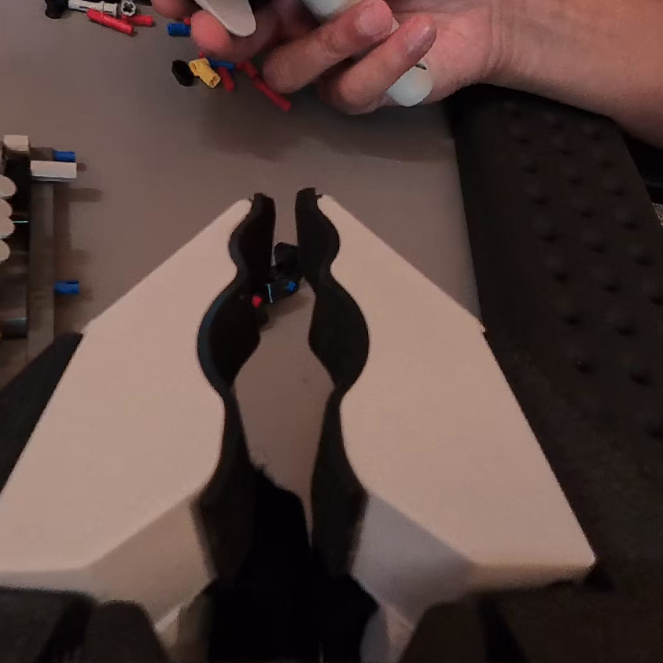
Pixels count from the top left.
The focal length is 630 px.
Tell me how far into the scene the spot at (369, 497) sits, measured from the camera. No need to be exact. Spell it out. seven centimetres
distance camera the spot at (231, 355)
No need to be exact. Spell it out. ten centimetres
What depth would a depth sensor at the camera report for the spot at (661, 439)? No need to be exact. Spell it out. twenty-three centimetres
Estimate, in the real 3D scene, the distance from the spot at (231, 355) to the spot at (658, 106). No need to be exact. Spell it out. thirty-four centimetres
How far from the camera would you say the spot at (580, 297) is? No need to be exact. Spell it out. twenty-six centimetres
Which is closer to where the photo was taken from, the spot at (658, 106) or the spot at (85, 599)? the spot at (85, 599)
